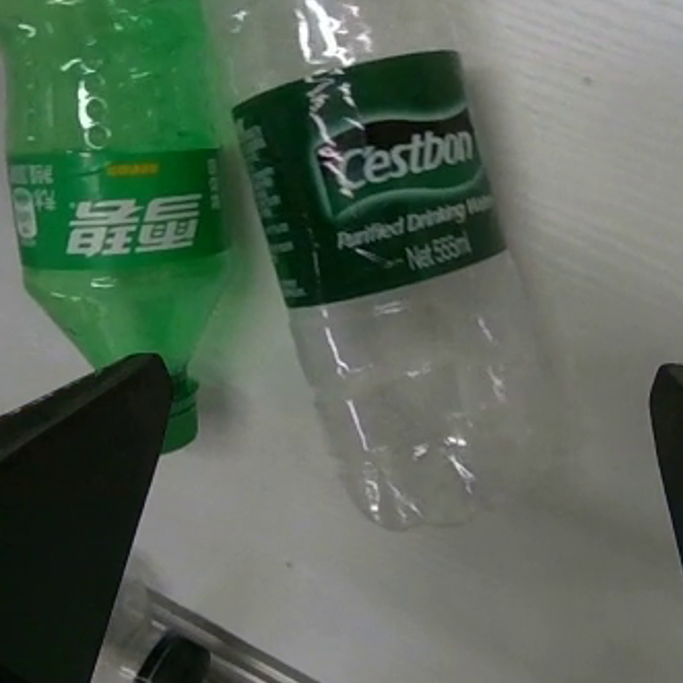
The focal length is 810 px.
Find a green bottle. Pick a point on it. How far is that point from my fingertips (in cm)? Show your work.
Where the fingertips would meet: at (407, 383), depth ≈ 14.9 cm
Green bottle: at (91, 3), depth ≈ 21.5 cm
Ahead = object depth - fingertip depth = 21.5 - 14.9 = 6.6 cm
Right of the fingertips ≈ -8.8 cm
Down from the fingertips ≈ -9.4 cm
Total distance = √(ahead² + right² + down²) = √(6.6² + (-8.8)² + (-9.4)²) = 14.5 cm
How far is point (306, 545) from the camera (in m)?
0.292
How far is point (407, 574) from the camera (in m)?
0.284
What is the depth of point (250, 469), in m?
0.291
